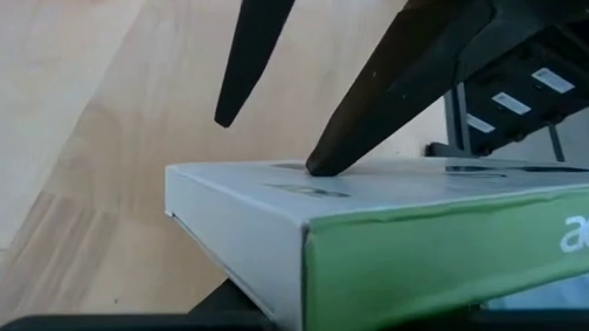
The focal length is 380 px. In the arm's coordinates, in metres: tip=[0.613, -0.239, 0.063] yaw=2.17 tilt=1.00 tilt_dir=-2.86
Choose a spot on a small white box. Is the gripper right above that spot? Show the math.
Small white box: at (415, 254)
Spot straight below the gripper: (234, 276)
Gap right in the image ≈ -0.012 m, ignoring height (the point only appears right of the landing spot because of the viewpoint)
Gap up in the image ≈ -0.026 m, ignoring height (the point only appears above the landing spot because of the viewpoint)
Image right, in the arm's axes = (cos(yaw), sin(yaw)) = (cos(2.17), sin(2.17)) = (-0.564, 0.826)
Image up, in the arm's axes = (-sin(yaw), cos(yaw)) = (-0.826, -0.564)
Move = gap right * image right + gap up * image up = -0.012 * (-0.564, 0.826) + (-0.026) * (-0.826, -0.564) = (0.028, 0.005) m
New position = tip + move = (0.613, -0.239) + (0.028, 0.005) = (0.641, -0.234) m
Length of the move = sqrt(0.028^2 + 0.005^2) = 0.028 m
Lined up (within 0.02 m)? 0.028 >= 0.02, so no
